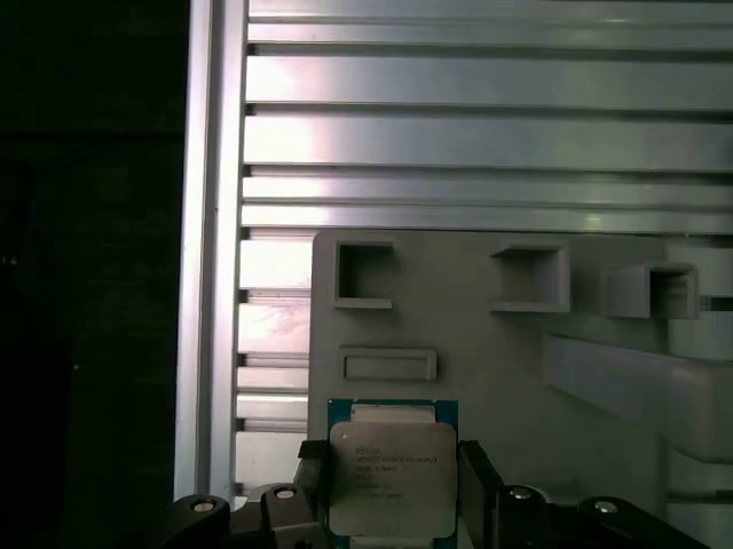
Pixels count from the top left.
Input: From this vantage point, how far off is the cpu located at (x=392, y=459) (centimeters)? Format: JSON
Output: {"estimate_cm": 15.0}
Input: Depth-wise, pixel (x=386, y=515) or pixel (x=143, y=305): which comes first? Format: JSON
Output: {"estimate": "pixel (x=386, y=515)"}
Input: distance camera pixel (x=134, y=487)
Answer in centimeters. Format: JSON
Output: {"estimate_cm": 109.3}
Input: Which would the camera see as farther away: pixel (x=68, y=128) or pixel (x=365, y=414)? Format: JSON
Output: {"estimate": "pixel (x=68, y=128)"}
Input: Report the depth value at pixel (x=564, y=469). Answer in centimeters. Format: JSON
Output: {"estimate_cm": 27.1}
